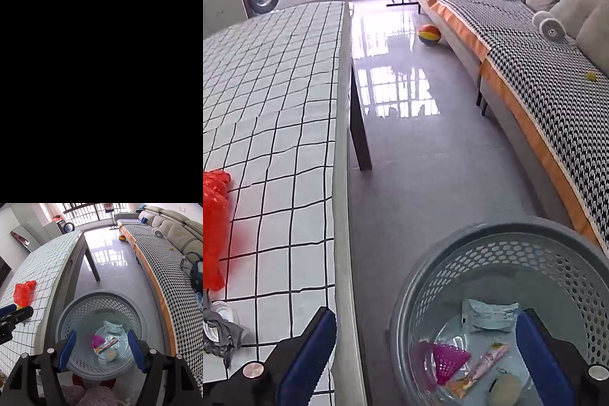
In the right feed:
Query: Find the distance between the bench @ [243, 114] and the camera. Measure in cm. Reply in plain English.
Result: The depth of the bench @ [243, 114] is 41.7 cm.
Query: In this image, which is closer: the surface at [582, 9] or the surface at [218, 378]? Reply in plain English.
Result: In the depth comparison of the surface at [582, 9] and the surface at [218, 378], the closer one is the surface at [218, 378].
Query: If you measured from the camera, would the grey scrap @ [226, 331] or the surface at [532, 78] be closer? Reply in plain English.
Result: Of the surface at [532, 78] and the grey scrap @ [226, 331], the one nearer the lens is the grey scrap @ [226, 331].
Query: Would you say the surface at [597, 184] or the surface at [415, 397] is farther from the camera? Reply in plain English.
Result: Comparing the surface at [415, 397] and the surface at [597, 184], the more distant object is the surface at [597, 184].
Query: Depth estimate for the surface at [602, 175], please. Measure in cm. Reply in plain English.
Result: The surface at [602, 175] sits 67.3 cm from the camera.
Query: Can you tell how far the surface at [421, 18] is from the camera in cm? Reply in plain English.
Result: The z-distance from the camera to the surface at [421, 18] is 241.9 cm.
